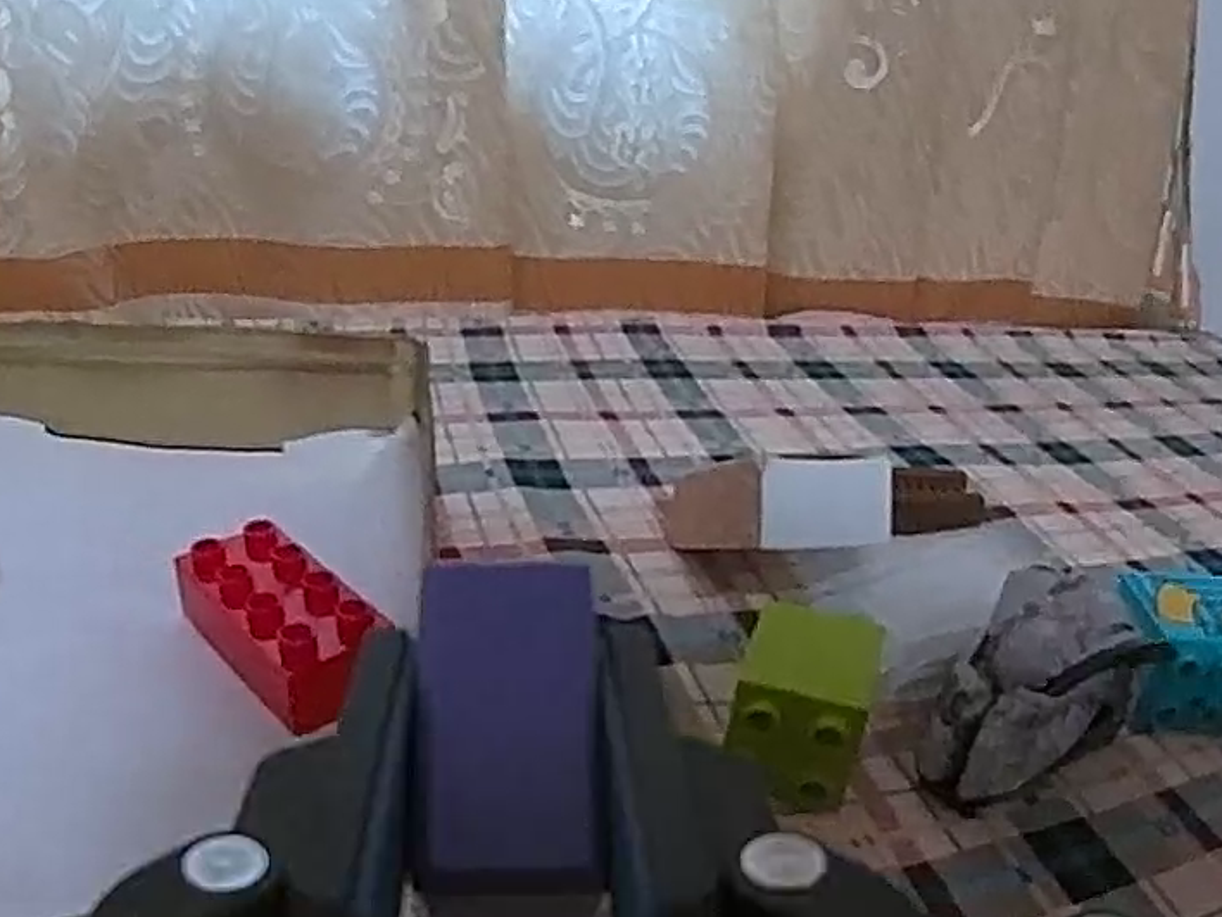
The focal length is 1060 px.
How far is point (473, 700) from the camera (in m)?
0.103
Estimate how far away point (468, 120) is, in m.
0.523
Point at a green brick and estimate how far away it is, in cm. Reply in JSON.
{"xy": [812, 701], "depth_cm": 21.7}
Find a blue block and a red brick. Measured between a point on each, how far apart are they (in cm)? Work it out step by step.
Blue block: at (1217, 650), depth: about 23.6 cm
Red brick: at (277, 624), depth: about 24.4 cm
Offset across the image: about 25.1 cm
Depth offset = 24.4 - 23.6 = 0.8 cm
Straight-line distance = sqrt(offset across the image^2 + depth offset^2) = sqrt(25.1^2 + 0.8^2) = 25.1 cm
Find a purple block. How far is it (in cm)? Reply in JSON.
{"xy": [510, 727], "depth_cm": 10.0}
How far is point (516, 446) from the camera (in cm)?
40.9
